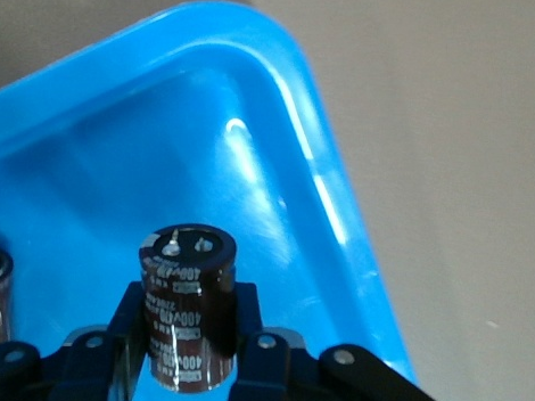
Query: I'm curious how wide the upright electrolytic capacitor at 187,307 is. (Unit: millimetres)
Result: 28mm
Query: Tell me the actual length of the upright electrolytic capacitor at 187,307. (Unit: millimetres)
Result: 51mm
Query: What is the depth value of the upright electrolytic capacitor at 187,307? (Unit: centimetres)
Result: 12.6cm
